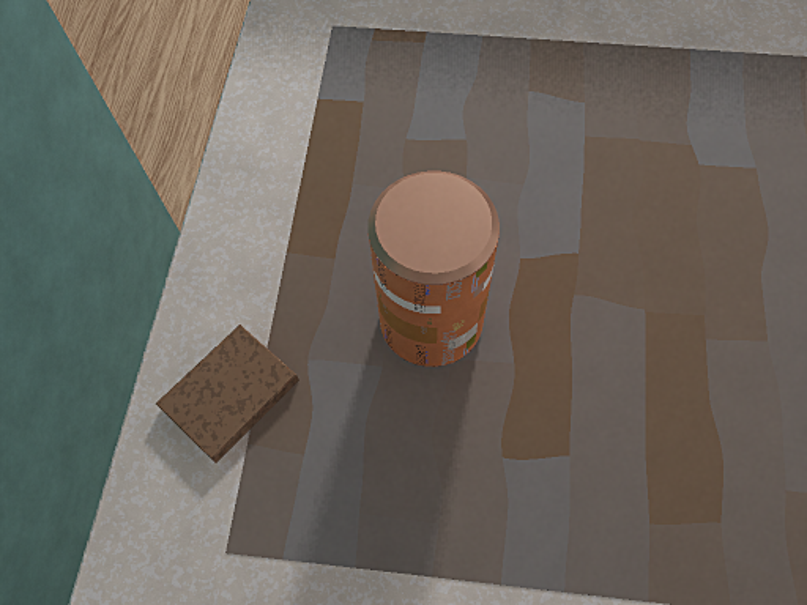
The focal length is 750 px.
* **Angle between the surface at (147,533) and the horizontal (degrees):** 0
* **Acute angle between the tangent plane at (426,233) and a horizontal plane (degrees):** 0
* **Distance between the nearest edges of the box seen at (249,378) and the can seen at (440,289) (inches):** 2.3
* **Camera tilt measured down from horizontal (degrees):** 65
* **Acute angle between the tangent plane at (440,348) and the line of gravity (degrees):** 0
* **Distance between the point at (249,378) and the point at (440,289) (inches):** 6.0
